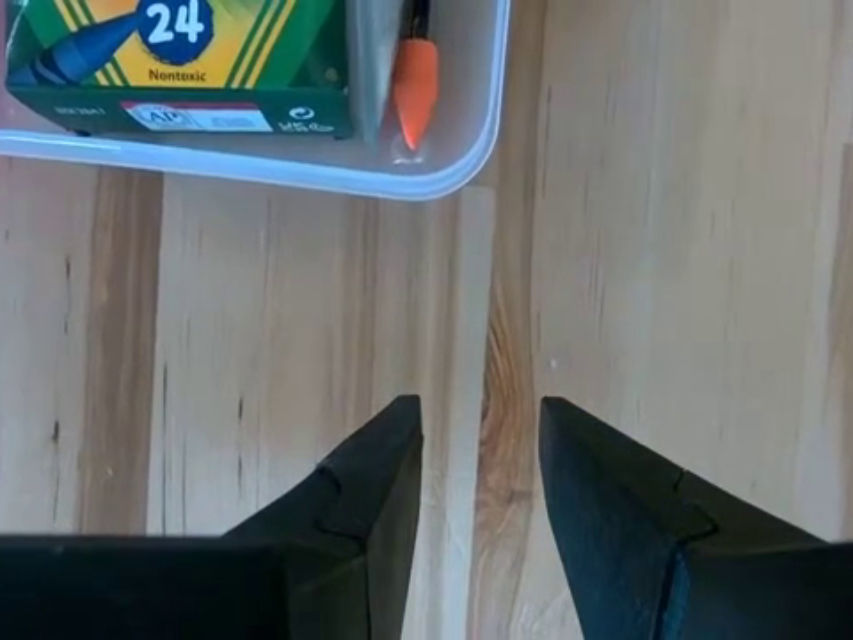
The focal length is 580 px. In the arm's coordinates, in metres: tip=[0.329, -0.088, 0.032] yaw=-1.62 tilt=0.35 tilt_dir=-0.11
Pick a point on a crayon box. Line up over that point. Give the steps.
Crayon box: pixel (183, 64)
Spot straight below the gripper: (472, 396)
Offset right in the picture: about -0.062 m
Offset up in the picture: about 0.072 m
Picture right, in the arm's axes = (cos(yaw), sin(yaw)) = (cos(-1.62), sin(-1.62)) = (-0.049, -0.999)
Picture up, in the arm's axes = (-sin(yaw), cos(yaw)) = (0.999, -0.049)
Move = offset right * picture right + offset up * picture up = -0.062 * (-0.049, -0.999) + 0.072 * (0.999, -0.049) = (0.075, 0.058) m
New position = tip + move = (0.329, -0.088) + (0.075, 0.058) = (0.404, -0.030) m
Length of the move = sqrt(0.075^2 + 0.058^2) = 0.095 m
Already lined up (within 0.02 m)? 0.095 >= 0.02, so no
